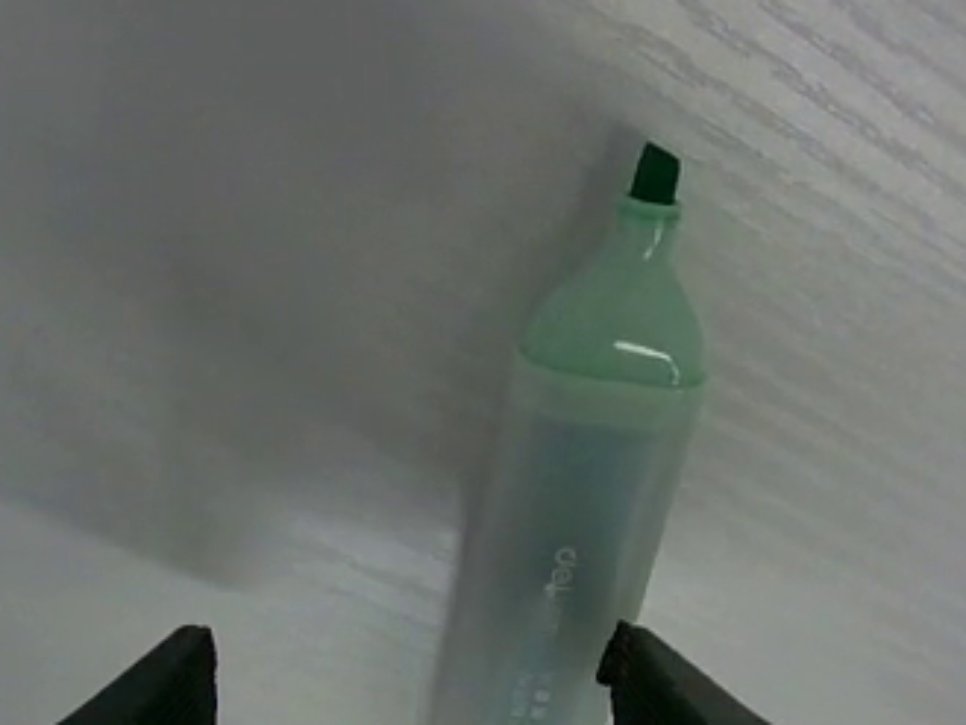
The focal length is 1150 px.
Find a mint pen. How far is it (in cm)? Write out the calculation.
Location: (562, 544)
Opposite edges: (488, 480), (661, 526)
Size in pixels = √((661 − 488)² + (526 − 480)²) = 179 px
Physical size ≈ 2.4 cm
Depth = focal length × physical size ÷ size in pixels = 1150 × 2.4 ÷ 179 = 15.4 cm
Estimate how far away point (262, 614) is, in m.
0.165
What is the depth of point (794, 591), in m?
0.163
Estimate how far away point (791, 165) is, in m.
0.136
